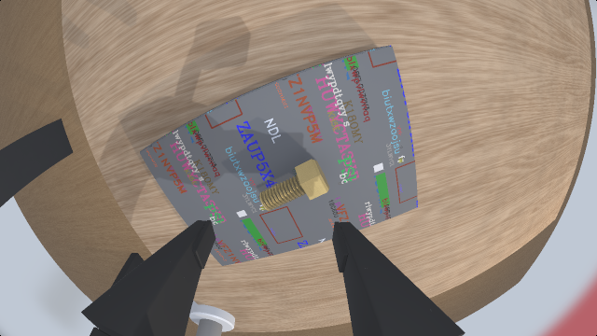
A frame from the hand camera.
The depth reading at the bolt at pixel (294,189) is 15 cm.
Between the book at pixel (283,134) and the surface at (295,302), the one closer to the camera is the book at pixel (283,134).
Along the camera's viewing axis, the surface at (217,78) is 15 cm out.
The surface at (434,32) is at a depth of 13 cm.
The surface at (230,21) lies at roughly 13 cm from the camera.
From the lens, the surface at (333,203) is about 18 cm away.
